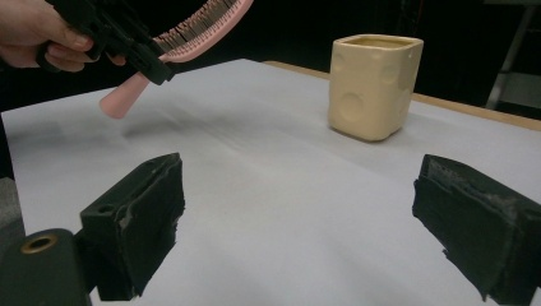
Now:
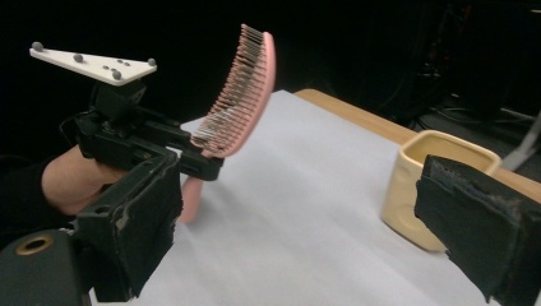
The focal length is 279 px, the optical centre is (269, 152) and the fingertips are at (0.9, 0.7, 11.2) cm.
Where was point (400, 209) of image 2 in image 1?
[342, 102]
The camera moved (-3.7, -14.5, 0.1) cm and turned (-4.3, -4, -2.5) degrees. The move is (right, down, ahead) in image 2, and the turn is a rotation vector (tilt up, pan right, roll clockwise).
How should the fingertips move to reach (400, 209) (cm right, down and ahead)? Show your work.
In image 1: (342, 102)
Lens distortion: small
Without the rotation = (342, 102) rotated by (4.3, 4, 2.5) degrees = (367, 83)
Parallax in y = 83 - 209 = -126 px
Pixels from centre = 83 - 152 = -69 px
Depth = (focal length · move down - pixels from centre · move ahead) / parallax = (279 · (-14.5) - (-69) · 0.1) / (-126) = (-4045.5 - (-6.9)) / (-126) = -4038.6 / (-126) = 32.1 cm
Right of the camera = (x - centre x) · depth / focal length = (400 - 269) · 32.1 / 279 = 15.1 cm
Down from the camera = (y - centre y) · depth / focal length = (209 - 152) · 32.1 / 279 = 6.6 cm
Offset = (right, down, depth) - fingertips = (15.1, 6.6, 32.1) - (0.9, 0.7, 11.2) = (14.2, 5.9, 20.9) cm
If I closed now, would that point be between the fingertips? no
